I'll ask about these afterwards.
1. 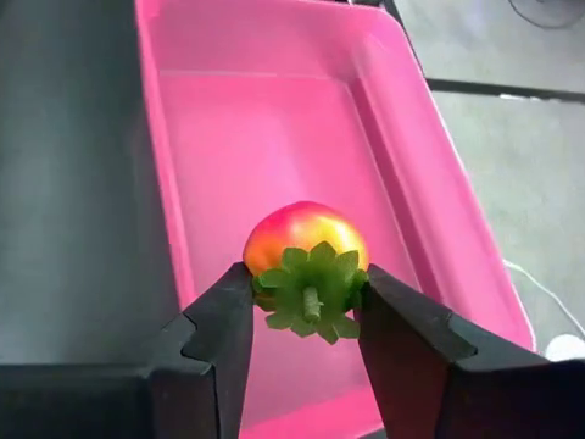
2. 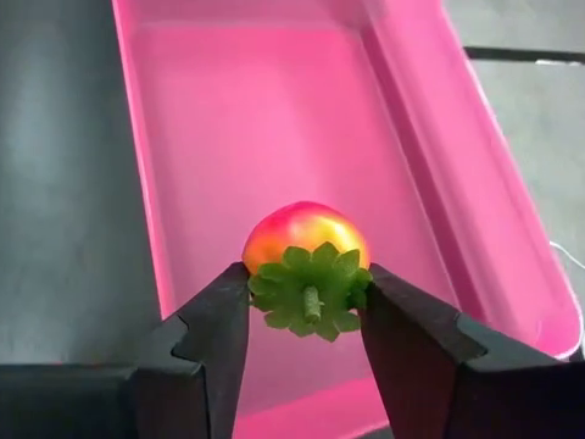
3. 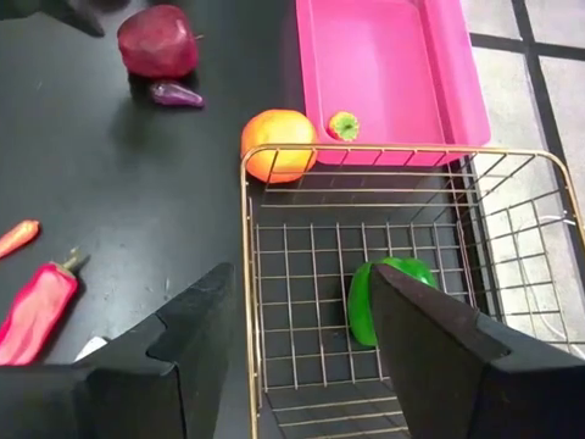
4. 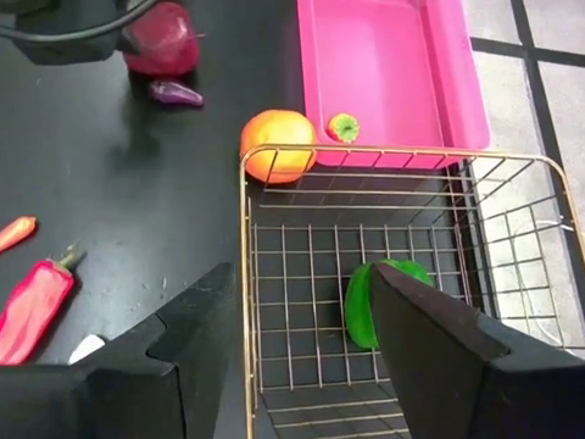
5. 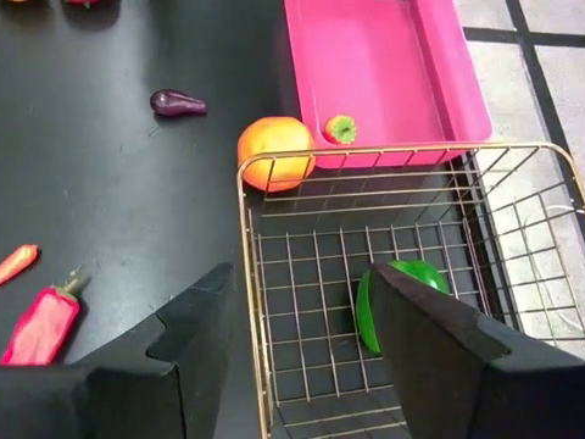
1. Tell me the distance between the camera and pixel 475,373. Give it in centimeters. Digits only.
6.3
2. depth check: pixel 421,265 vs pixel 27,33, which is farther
pixel 27,33
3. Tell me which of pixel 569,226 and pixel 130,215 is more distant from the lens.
pixel 569,226
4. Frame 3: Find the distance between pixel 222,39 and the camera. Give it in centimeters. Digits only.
45.6
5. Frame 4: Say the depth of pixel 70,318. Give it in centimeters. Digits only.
33.9
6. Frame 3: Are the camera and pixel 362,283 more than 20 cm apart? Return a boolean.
True
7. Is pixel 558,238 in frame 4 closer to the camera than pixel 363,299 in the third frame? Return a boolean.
False
